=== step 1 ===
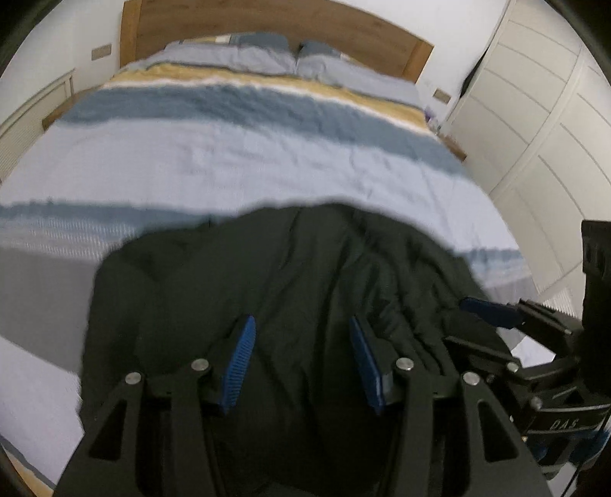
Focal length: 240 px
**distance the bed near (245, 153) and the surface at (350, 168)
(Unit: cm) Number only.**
23.0

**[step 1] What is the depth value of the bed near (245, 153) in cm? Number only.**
43.4

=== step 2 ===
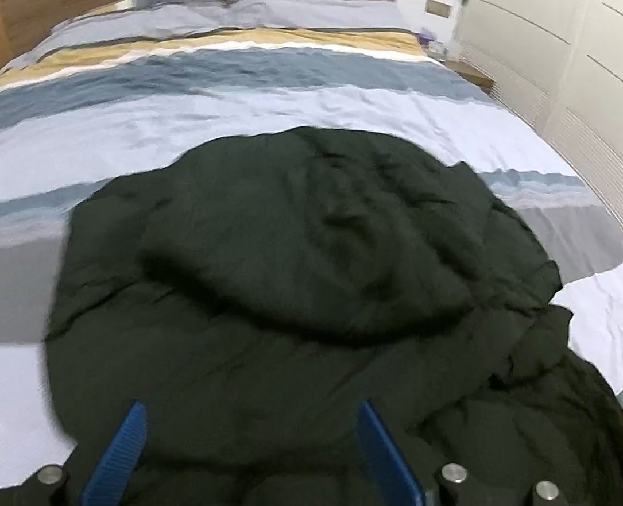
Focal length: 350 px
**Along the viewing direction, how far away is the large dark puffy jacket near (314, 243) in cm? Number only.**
25.6

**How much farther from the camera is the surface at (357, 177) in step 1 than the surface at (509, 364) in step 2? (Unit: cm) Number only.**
21.1

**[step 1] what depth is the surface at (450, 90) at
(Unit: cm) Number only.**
124.3

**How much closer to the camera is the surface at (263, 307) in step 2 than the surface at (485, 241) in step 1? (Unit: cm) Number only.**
29.4

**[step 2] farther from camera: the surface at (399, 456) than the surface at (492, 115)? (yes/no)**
no

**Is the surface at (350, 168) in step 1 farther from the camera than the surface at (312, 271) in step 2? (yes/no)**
yes

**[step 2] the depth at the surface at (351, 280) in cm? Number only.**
23.6

